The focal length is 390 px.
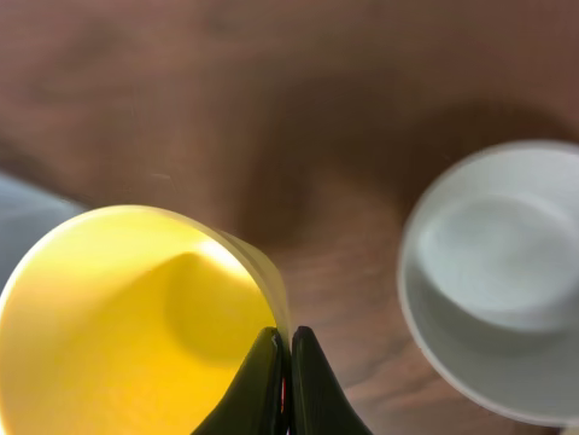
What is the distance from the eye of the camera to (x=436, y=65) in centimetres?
24.8

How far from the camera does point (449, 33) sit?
0.25 m

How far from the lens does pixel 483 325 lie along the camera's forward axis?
22.2 centimetres

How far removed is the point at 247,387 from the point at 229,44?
0.26 m

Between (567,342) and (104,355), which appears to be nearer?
(104,355)

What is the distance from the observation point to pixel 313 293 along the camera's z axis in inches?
9.46

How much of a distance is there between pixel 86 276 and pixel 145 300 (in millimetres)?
28

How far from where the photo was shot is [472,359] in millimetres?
208

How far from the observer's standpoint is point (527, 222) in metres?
0.22

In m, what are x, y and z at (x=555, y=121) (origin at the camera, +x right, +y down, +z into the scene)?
(0.158, -0.057, 0.233)

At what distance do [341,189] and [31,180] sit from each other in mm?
223

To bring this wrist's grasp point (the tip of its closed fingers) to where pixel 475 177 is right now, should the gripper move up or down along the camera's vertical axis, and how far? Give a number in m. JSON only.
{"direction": "up", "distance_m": 0.056}

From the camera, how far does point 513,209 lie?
226 mm

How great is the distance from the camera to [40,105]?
0.945 feet

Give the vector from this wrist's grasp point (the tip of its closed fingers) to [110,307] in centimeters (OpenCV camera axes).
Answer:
(-6.0, -0.4, 3.8)

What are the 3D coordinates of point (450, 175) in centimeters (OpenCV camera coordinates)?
(8.1, -2.1, 19.7)

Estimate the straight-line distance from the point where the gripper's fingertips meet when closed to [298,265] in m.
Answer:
0.15

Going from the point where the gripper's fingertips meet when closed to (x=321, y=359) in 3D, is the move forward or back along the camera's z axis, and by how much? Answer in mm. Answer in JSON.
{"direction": "back", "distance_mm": 19}

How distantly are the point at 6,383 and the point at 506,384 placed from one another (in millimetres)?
205

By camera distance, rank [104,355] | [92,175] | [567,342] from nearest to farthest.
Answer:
[104,355], [567,342], [92,175]

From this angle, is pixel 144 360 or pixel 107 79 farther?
pixel 107 79

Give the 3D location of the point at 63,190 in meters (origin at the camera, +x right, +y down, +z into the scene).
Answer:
(-0.162, -0.019, 0.275)

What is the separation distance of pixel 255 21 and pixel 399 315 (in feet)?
0.71

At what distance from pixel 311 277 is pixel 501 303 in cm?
10.8

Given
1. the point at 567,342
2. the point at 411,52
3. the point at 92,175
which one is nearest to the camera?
the point at 567,342

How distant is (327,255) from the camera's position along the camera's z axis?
0.794 feet

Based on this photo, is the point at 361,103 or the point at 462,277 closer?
the point at 462,277
